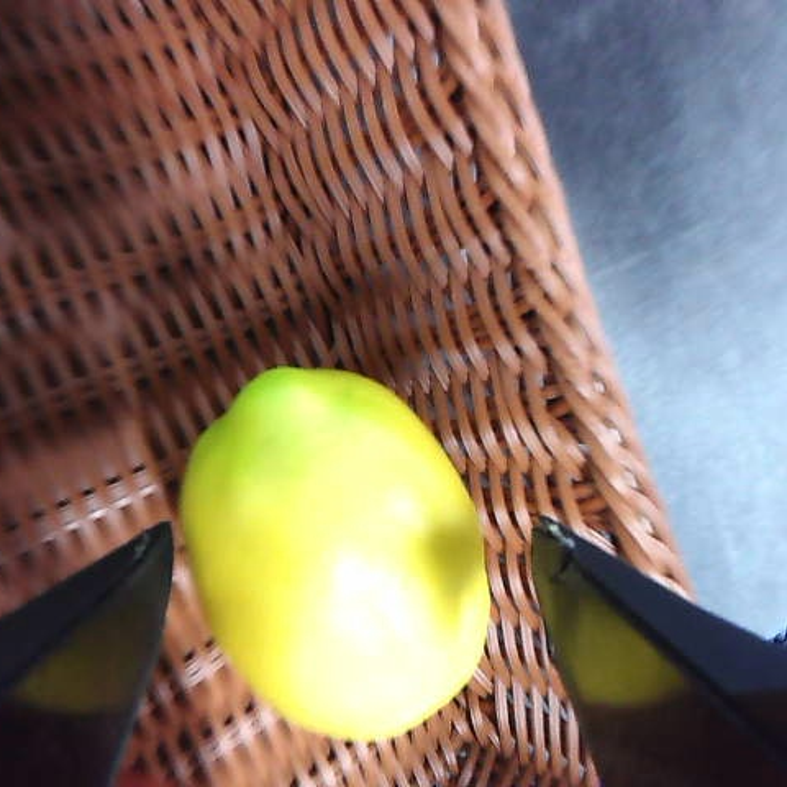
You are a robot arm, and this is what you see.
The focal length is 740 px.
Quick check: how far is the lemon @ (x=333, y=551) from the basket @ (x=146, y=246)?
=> 8.3 centimeters
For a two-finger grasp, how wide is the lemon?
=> 5.4 centimeters
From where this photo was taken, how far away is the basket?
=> 16.4 centimeters
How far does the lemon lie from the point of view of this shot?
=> 12.2 centimeters
